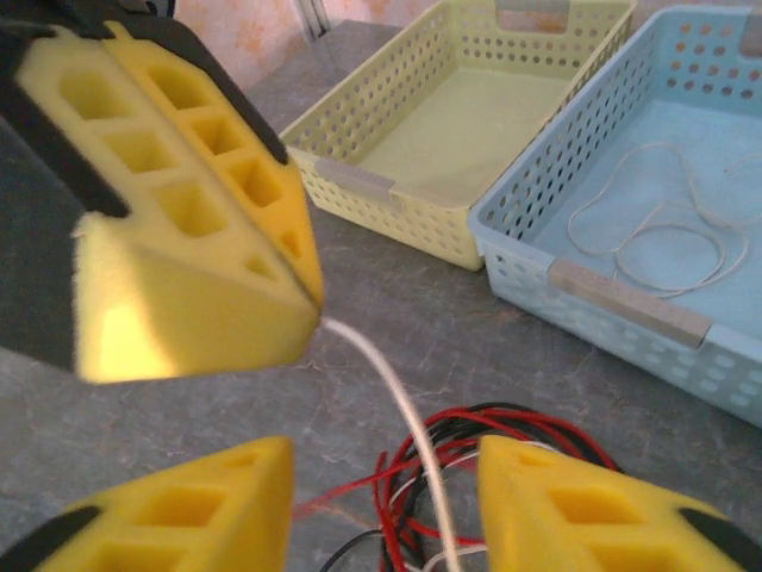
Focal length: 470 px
1. Which way should I jog the tool to line it up with the yellow basket at (398,151), left or right?
right
2. From the tips of the fingers, how far forward along the approach axis is the yellow basket at (398,151) in cm? Number only.
43.4
